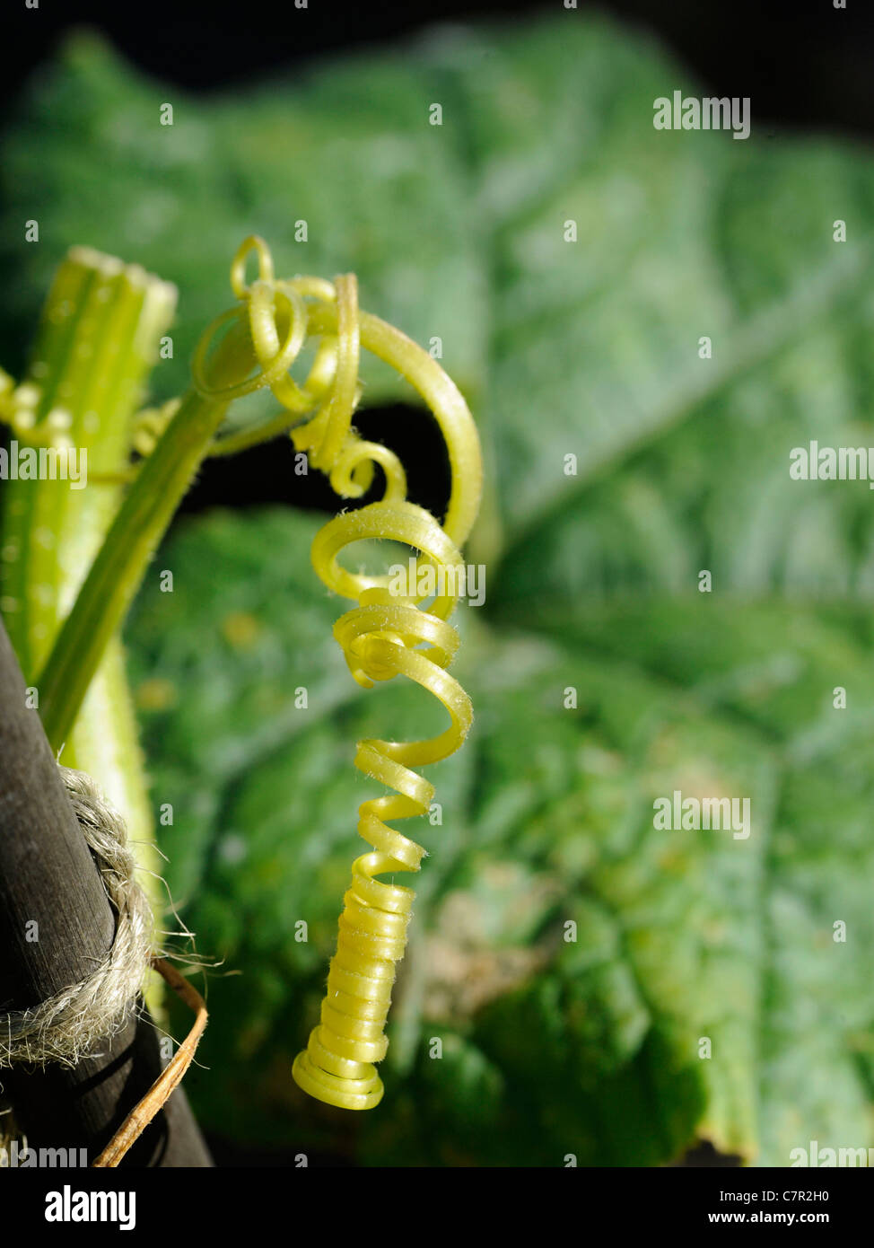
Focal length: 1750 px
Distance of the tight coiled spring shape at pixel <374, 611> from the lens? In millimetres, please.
approx. 148 millimetres

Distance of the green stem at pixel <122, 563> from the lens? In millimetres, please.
approx. 160 millimetres

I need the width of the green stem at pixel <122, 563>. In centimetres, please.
approx. 0.4 centimetres

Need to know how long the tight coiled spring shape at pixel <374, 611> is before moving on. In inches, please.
approx. 2.8 inches

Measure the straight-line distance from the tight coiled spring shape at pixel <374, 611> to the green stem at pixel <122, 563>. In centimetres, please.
approx. 2.7 centimetres

